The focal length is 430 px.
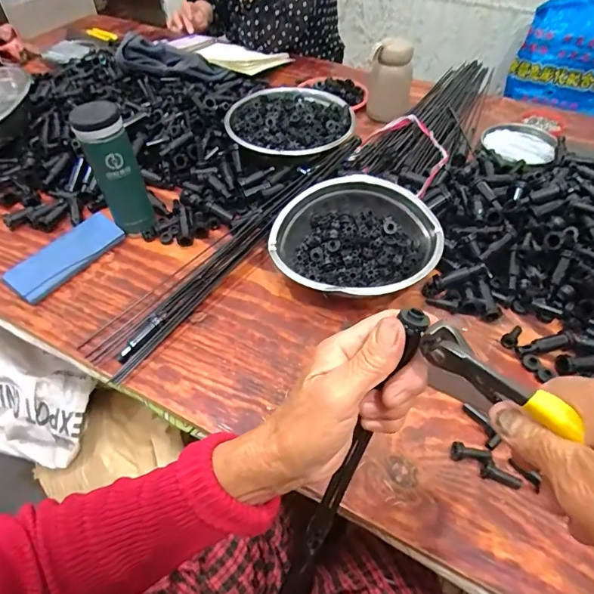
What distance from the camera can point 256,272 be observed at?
2.009 feet

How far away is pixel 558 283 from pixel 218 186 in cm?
51.1

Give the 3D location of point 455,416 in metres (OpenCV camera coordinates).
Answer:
(0.172, 0.130, 0.469)

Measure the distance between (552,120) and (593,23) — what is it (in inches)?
28.51

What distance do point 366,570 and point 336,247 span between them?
1.392 feet

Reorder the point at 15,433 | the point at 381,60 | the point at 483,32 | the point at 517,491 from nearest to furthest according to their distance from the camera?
the point at 517,491, the point at 381,60, the point at 15,433, the point at 483,32

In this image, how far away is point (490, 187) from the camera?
25.44 inches

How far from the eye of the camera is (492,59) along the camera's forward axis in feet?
5.271

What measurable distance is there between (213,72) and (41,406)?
76.4 centimetres

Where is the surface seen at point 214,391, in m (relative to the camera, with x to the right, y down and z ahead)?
(-0.095, 0.109, 0.495)

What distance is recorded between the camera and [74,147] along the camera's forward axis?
73.2cm

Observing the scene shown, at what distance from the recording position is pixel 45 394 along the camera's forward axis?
32.15 inches

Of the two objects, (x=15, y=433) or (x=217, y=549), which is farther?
(x=15, y=433)

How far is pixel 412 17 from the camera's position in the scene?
1642 mm

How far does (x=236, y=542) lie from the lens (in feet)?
1.816

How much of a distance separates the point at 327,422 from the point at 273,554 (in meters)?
0.416

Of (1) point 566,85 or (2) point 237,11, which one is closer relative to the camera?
(2) point 237,11

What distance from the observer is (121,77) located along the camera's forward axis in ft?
2.839

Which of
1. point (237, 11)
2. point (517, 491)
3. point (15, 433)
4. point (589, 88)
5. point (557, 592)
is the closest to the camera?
point (557, 592)

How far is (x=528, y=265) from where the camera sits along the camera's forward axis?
22.21 inches

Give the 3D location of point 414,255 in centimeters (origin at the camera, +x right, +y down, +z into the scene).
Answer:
(15.7, -5.6, 57.8)

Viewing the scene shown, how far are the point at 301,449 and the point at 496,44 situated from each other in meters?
1.813

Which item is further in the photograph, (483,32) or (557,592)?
(483,32)
